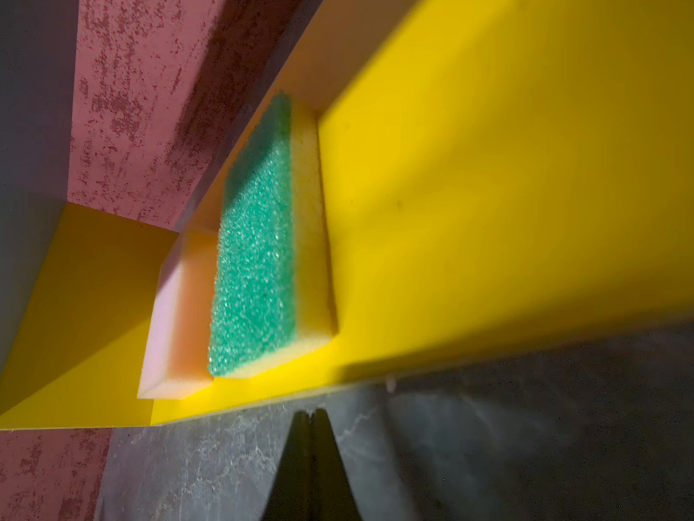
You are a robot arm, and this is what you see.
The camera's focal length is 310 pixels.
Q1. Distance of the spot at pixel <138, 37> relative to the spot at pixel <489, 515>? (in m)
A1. 0.403 meters or so.

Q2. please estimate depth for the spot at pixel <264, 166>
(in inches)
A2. 5.4 inches from the camera.

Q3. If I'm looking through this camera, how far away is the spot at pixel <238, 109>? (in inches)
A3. Close to 14.3 inches.

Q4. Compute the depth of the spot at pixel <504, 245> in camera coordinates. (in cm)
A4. Its depth is about 7.4 centimeters.

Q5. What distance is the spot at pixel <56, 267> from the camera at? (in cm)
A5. Around 26.6 centimeters.

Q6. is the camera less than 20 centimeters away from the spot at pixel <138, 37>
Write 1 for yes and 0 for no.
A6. 0

